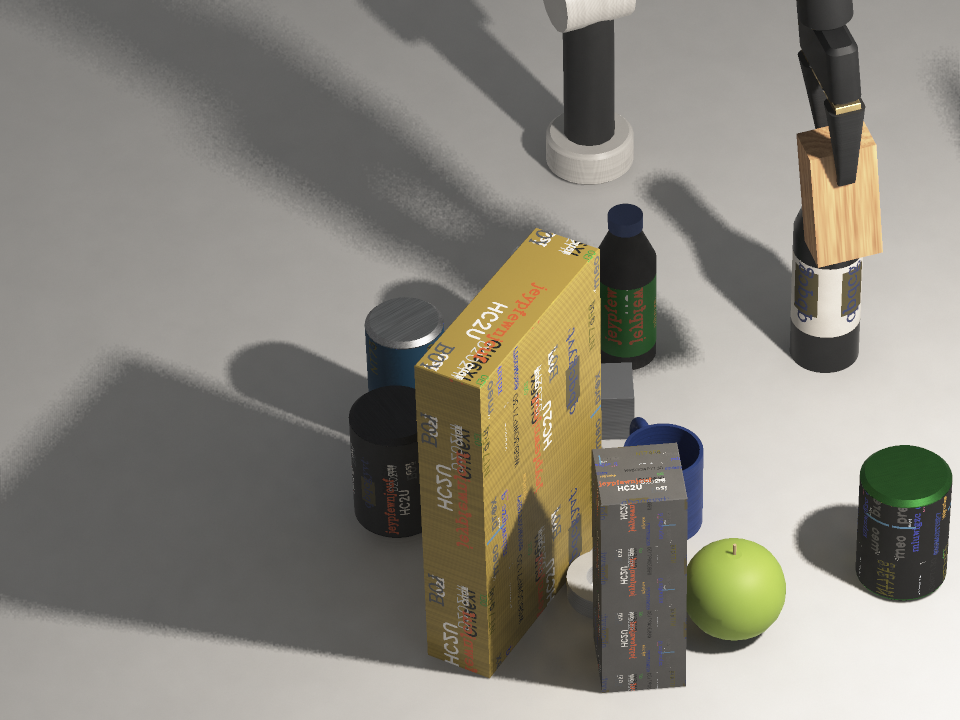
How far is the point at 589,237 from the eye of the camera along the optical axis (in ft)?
12.206

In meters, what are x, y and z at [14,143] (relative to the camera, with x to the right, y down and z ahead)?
(-0.433, -0.201, 3.849)

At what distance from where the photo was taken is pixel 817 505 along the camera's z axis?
3.442 meters

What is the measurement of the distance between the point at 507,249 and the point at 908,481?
556mm

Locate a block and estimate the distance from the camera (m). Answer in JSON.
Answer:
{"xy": [836, 207], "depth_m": 3.246}

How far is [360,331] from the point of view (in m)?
3.628

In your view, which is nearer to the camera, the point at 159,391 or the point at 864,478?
the point at 864,478

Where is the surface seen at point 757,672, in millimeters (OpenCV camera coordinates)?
(221, 249, 3294)

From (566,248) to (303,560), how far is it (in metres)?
0.378

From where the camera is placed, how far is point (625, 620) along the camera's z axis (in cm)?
323.0

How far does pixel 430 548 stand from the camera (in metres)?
3.238

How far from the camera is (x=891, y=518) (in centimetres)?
329.2

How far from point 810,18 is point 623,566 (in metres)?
0.445

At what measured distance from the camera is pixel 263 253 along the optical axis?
3.715m

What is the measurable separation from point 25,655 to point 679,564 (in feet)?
1.781

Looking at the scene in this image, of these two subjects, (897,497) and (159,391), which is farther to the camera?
(159,391)

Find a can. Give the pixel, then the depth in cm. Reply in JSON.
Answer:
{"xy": [386, 461], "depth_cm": 336.5}

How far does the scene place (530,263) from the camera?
3.209m

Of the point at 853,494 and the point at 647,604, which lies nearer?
the point at 647,604
